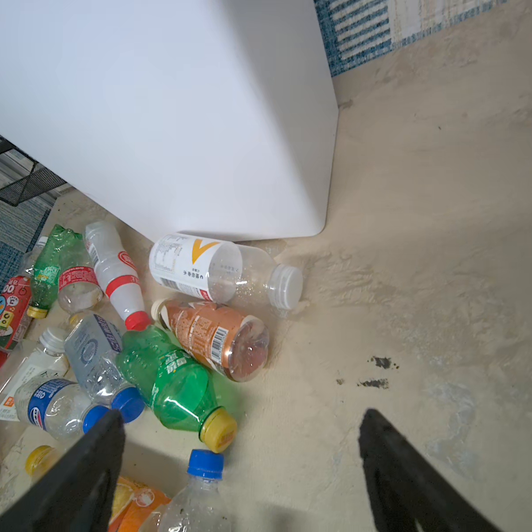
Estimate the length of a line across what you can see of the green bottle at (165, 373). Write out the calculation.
Actual size ≈ 15.6 cm
Endpoints: (130, 330), (226, 447)
Size in the image = sqrt((226 - 130)^2 + (447 - 330)^2) = 151 px
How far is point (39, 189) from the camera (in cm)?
61.7
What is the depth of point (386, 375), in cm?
25.0
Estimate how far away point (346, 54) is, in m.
0.446
